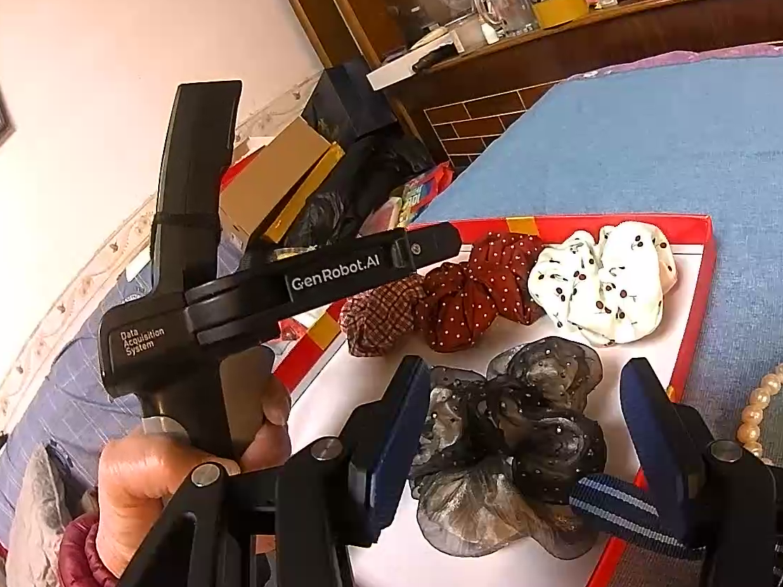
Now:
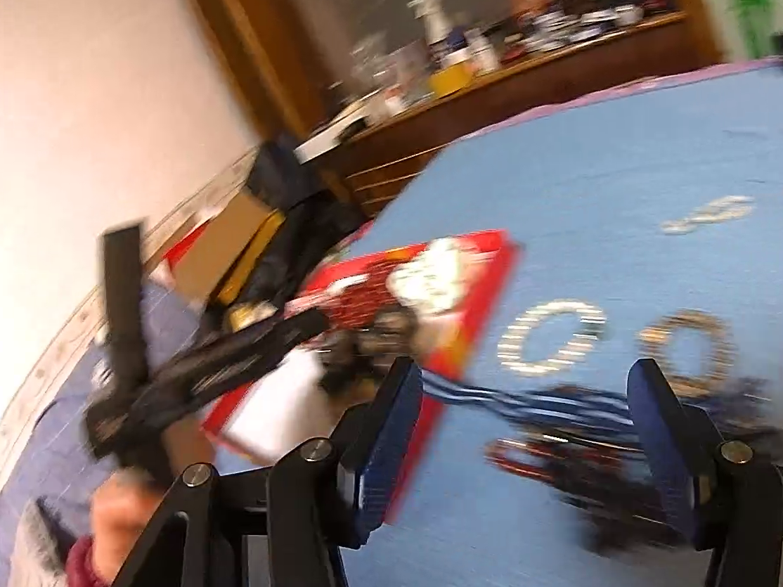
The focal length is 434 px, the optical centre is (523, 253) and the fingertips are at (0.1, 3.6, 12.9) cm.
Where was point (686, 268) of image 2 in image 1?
out of view
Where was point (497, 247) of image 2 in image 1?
[703, 240]
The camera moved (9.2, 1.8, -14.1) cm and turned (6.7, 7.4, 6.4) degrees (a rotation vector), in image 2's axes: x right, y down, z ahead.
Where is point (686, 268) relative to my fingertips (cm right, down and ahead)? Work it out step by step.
Same point in image 1: out of view, so can't triangulate
Estimated depth ≈ 29.4 cm
Right of the camera ≈ 11.6 cm
Down from the camera ≈ 1.1 cm
Offset = (right, down, depth) - fingertips = (11.6, 1.1, 29.4) - (0.1, 3.6, 12.9) = (11.5, -2.5, 16.5) cm
Between the fingers? no
